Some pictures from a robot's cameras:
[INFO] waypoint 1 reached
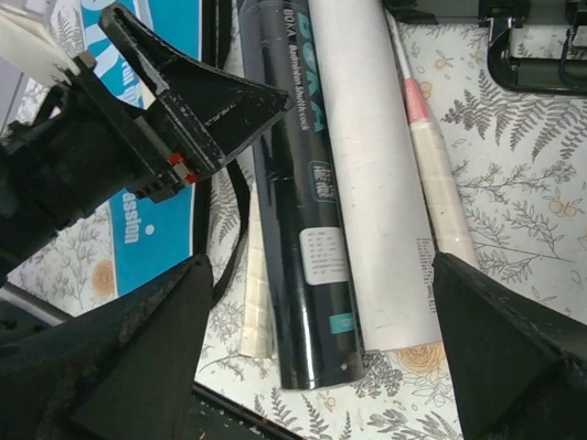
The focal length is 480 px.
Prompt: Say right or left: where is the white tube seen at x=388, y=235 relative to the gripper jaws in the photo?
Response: Right.

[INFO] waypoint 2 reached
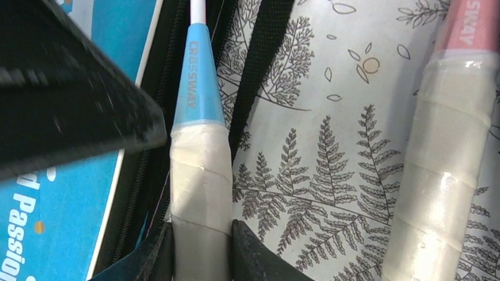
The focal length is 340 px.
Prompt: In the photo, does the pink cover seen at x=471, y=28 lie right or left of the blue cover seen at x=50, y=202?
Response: Right.

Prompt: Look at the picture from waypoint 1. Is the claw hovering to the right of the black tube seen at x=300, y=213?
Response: Yes.

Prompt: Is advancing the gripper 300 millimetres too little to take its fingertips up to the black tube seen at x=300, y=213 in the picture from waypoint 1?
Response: No.

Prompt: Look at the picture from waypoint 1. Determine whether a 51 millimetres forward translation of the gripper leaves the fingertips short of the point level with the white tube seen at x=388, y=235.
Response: Yes.

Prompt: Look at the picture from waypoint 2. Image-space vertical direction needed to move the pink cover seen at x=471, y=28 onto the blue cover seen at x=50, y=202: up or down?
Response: Down.

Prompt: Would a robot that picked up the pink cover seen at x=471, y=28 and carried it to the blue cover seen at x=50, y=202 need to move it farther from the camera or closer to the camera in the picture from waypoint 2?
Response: Farther.

